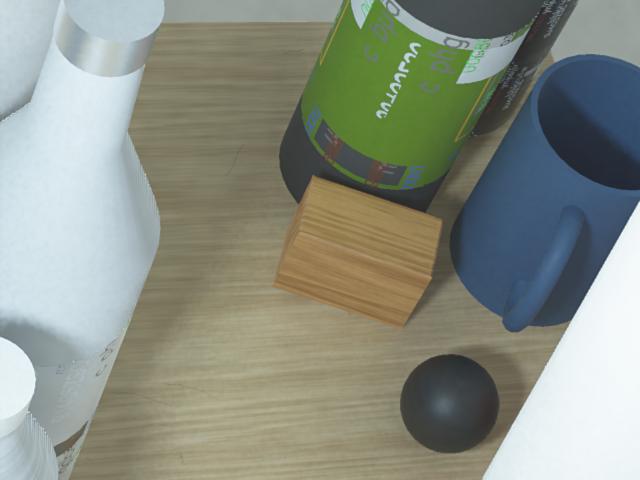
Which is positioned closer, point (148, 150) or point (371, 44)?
point (371, 44)

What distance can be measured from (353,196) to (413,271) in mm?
43

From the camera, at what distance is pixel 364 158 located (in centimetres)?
92.7

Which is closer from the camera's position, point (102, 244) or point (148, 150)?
point (102, 244)

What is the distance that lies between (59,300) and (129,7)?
116 millimetres

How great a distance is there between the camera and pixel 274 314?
939mm

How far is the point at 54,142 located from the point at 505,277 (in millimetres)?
343

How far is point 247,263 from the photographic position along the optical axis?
95.0 centimetres

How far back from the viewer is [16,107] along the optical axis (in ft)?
2.407

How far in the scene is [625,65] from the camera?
92.7cm

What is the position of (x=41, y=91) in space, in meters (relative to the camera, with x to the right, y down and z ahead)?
(-0.085, -0.045, 0.646)

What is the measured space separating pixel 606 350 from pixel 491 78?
34.3 centimetres

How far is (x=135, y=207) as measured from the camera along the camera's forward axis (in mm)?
690

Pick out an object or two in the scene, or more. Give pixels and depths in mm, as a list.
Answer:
- block (358, 252): 913 mm

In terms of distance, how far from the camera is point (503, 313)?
937mm

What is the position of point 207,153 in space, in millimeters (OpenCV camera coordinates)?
(-52, -40, 977)

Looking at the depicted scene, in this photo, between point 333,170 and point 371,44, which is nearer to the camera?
point 371,44

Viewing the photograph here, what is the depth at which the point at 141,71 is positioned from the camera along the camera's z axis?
637 mm
